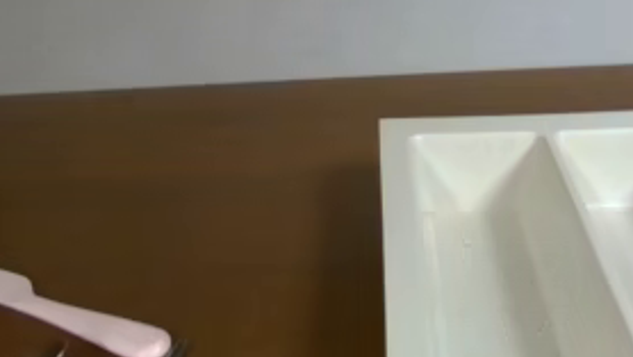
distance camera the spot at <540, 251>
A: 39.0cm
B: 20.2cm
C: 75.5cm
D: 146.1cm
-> A
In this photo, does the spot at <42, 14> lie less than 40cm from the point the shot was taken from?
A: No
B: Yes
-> A
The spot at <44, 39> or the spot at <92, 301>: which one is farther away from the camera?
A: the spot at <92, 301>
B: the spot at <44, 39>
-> B
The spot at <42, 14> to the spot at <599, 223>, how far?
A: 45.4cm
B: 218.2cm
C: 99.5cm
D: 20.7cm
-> A
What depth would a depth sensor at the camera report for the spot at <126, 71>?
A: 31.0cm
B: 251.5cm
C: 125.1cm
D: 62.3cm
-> D
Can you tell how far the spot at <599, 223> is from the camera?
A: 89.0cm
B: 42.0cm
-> B
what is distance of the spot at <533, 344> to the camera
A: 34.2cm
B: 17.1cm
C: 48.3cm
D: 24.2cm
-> A
